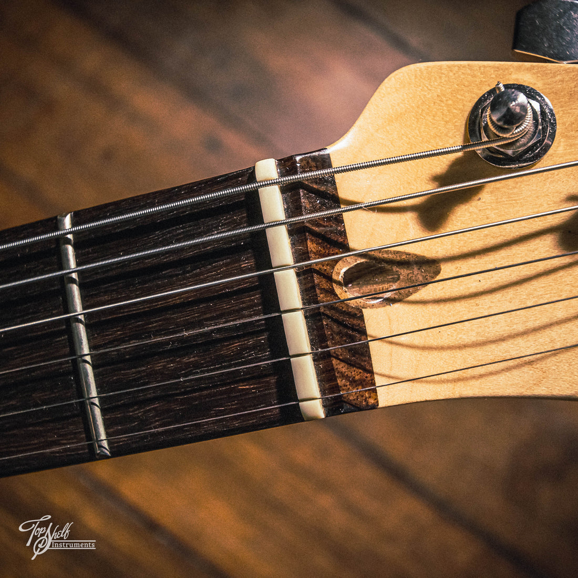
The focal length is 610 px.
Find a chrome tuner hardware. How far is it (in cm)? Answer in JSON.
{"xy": [513, 122], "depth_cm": 9.4}
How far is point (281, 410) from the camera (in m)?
0.109
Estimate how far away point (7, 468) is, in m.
0.117
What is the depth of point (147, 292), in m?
0.111
